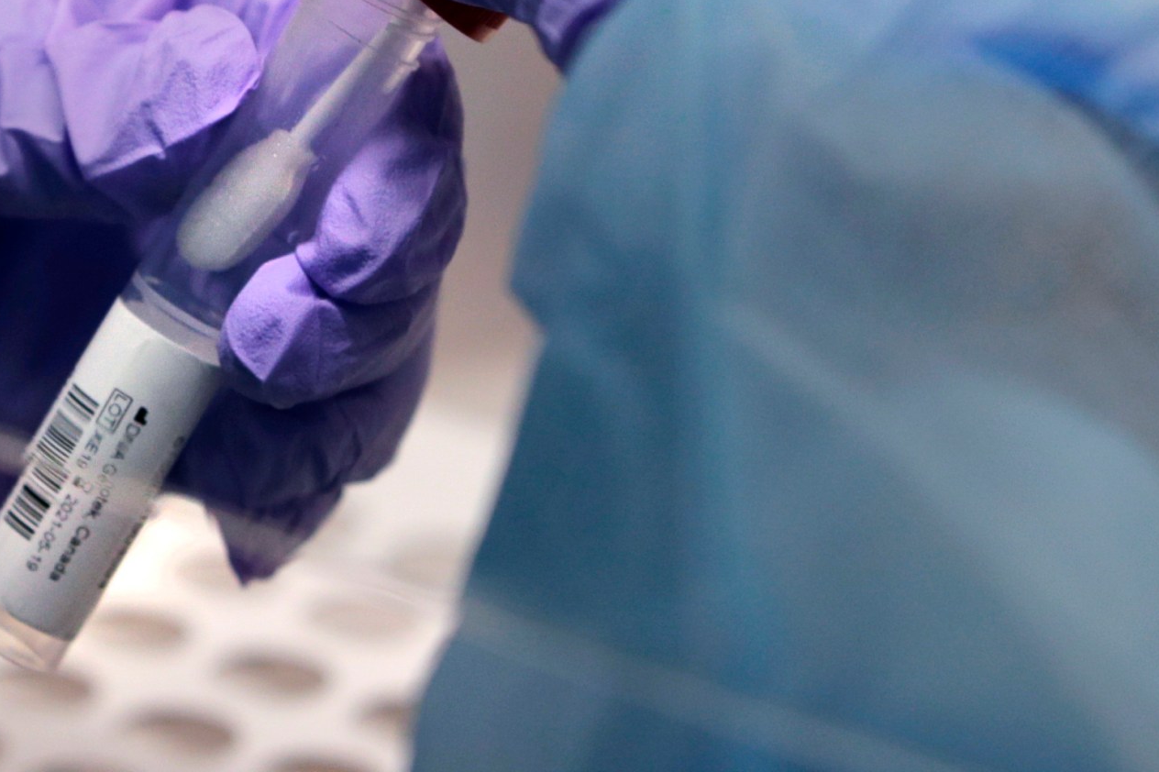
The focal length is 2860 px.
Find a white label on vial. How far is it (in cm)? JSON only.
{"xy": [92, 474], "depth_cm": 35.2}
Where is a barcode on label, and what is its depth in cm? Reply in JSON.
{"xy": [49, 460], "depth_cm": 35.4}
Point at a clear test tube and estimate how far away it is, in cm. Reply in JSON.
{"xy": [188, 313], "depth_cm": 36.7}
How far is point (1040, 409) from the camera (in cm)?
29.9
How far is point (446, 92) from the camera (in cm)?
37.4
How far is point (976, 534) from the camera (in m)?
0.294
